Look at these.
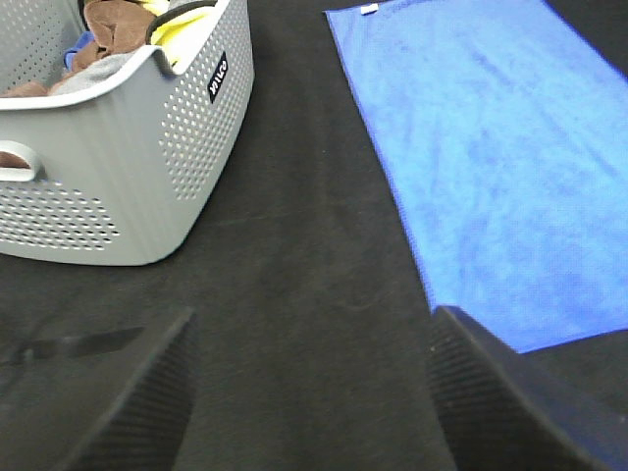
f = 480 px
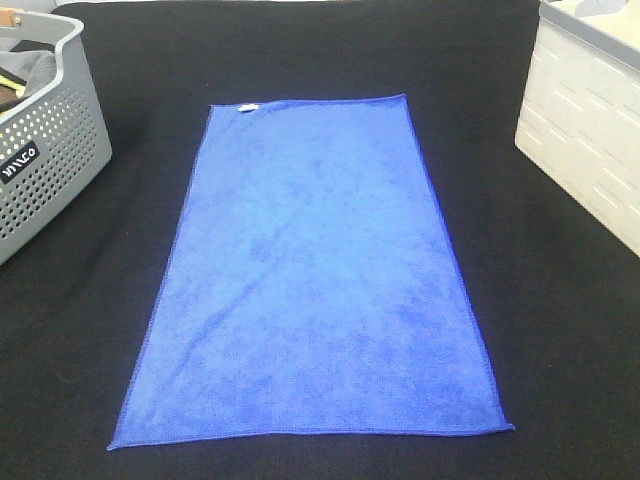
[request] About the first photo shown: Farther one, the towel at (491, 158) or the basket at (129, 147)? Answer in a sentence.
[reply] The towel, it's more distant.
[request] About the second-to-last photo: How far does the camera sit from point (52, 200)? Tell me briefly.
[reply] Roughly 36.7cm.
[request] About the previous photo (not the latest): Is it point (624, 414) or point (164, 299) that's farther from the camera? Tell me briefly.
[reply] Point (164, 299), I'd say.
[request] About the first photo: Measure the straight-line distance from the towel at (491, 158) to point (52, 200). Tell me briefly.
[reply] About 41.8cm apart.
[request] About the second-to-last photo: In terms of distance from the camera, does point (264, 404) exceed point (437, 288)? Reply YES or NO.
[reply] NO
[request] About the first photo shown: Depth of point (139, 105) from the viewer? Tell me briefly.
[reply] Around 33.9cm.
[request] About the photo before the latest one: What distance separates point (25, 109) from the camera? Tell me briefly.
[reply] About 29.6cm.
